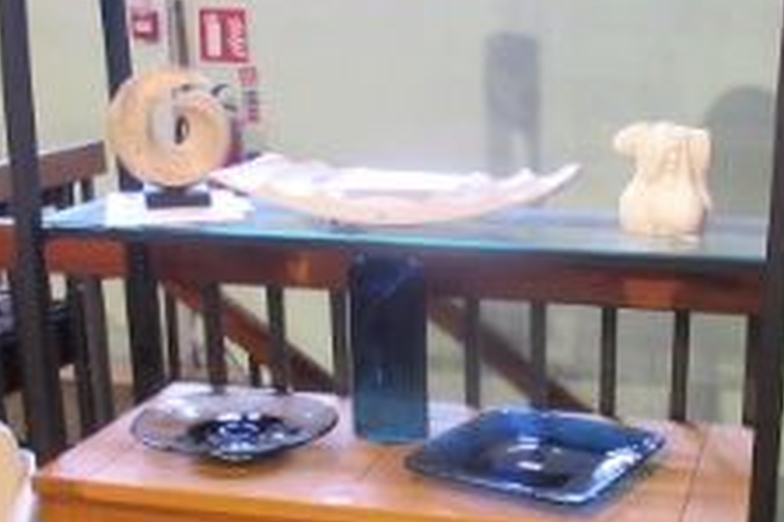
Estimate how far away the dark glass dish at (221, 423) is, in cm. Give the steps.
Opposite edges: (133, 418), (335, 428)
Actual span ~ 31.5 cm
Span in the image = sqrt((335 - 133)**2 + (428 - 418)**2) = 202 px
Focal length ~ 1340 px
Depth = focal length * actual span / span in the image = 1340 * 31.5 / 202 = 209.0 cm
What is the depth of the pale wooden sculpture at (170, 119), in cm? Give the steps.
Opposite edges: (106, 129), (233, 129)
Actual span ~ 19.1 cm
Span in the image = 233 - 106 = 127 px
Depth = focal length * actual span / span in the image = 1340 * 19.1 / 127 = 201.5 cm
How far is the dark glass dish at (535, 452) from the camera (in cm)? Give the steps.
Opposite edges: (426, 440), (643, 471)
Actual span ~ 32.0 cm
Span in the image = sqrt((643 - 426)**2 + (471 - 440)**2) = 219 px
Depth = focal length * actual span / span in the image = 1340 * 32.0 / 219 = 195.8 cm
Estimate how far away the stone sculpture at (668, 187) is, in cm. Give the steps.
Opposite edges: (661, 120), (661, 238)
Actual span ~ 16.0 cm
Span in the image = 238 - 120 = 118 px
Depth = focal length * actual span / span in the image = 1340 * 16.0 / 118 = 181.7 cm
